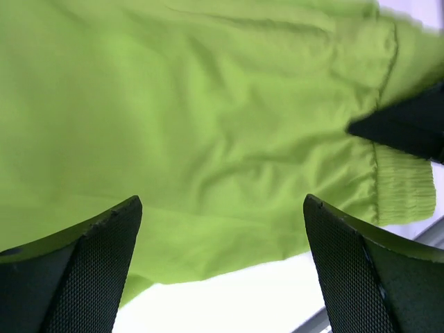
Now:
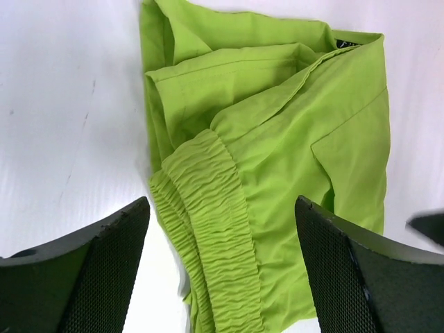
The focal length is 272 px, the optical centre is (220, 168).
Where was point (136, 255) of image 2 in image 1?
on the gripper
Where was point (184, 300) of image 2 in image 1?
out of view
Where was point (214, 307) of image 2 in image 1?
out of view
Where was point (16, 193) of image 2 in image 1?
out of view
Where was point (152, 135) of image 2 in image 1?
out of view
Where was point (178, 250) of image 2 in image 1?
out of view
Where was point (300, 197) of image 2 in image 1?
on the gripper
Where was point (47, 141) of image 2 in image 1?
out of view
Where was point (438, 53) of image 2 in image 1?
out of view
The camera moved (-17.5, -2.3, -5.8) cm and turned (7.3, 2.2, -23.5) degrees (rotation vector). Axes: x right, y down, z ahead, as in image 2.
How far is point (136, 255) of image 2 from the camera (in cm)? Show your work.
Same point in image 1: it moves with the camera, so can't triangulate
Estimated depth ≈ 12.7 cm
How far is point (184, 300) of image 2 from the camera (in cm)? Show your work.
Same point in image 1: out of view, so can't triangulate
Estimated depth ≈ 24.1 cm
